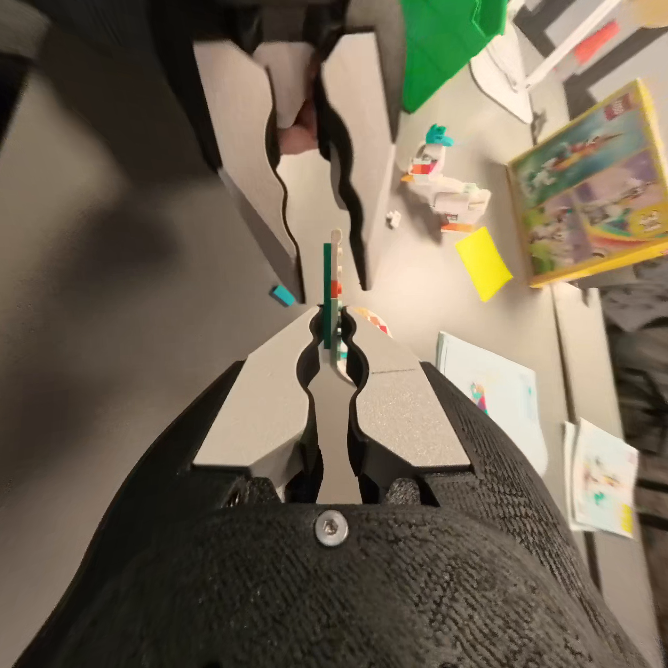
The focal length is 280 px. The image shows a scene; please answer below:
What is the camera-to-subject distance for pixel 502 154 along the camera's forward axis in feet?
1.41

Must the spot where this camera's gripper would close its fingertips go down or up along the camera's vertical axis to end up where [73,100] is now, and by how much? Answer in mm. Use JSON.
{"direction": "up", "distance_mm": 126}

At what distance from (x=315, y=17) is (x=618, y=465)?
609mm

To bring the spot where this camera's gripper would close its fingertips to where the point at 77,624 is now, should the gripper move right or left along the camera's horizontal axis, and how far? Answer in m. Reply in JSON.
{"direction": "left", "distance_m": 0.038}

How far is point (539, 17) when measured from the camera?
118.1cm

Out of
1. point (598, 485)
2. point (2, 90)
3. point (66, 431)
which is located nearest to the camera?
point (66, 431)

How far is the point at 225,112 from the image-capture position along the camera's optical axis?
0.11 meters

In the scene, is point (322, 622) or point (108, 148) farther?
point (108, 148)

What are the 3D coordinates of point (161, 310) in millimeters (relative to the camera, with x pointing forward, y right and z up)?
(171, -105, 15)

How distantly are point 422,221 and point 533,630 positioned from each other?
12.75 inches

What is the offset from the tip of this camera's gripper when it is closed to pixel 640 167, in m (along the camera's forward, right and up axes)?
(0.149, 0.331, 0.166)

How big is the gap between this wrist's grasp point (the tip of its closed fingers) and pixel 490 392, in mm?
245

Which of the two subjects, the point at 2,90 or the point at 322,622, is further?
the point at 2,90

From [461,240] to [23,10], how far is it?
0.38 m

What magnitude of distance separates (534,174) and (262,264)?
416 millimetres

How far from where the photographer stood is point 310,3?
10.5 centimetres

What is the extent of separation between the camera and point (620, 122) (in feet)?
1.04

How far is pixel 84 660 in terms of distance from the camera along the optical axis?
37mm

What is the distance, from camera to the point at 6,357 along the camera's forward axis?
136mm

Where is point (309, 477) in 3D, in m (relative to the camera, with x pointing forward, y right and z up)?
(0.197, -0.017, -0.101)

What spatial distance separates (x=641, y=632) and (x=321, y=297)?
0.62 meters

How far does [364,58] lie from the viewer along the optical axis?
0.11 m

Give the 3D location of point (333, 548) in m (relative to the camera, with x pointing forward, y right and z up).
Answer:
(0.048, 0.000, -0.037)

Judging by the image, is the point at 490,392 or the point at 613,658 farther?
the point at 490,392

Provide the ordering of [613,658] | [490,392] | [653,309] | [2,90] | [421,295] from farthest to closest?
[653,309], [490,392], [421,295], [2,90], [613,658]

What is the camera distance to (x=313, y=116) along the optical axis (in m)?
0.15

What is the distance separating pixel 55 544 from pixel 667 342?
464.5cm
